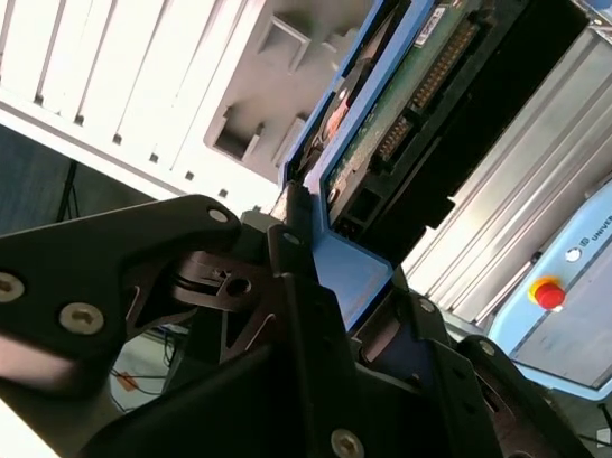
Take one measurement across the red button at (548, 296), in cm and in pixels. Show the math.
Actual size: about 2.8 cm
Opposite edges: (540, 305), (559, 286)
Size in pixels = sqrt((559 - 540)^2 + (305 - 286)^2) = 27 px
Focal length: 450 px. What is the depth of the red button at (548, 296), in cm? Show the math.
Distance = focal length * actual size / size in pixels = 450 * 2.8 / 27 = 46.7 cm
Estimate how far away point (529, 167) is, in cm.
47.1
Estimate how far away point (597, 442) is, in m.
1.81
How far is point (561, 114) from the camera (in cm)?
44.3
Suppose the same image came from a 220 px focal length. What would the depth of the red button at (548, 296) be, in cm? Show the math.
Distance = focal length * actual size / size in pixels = 220 * 2.8 / 27 = 22.8 cm
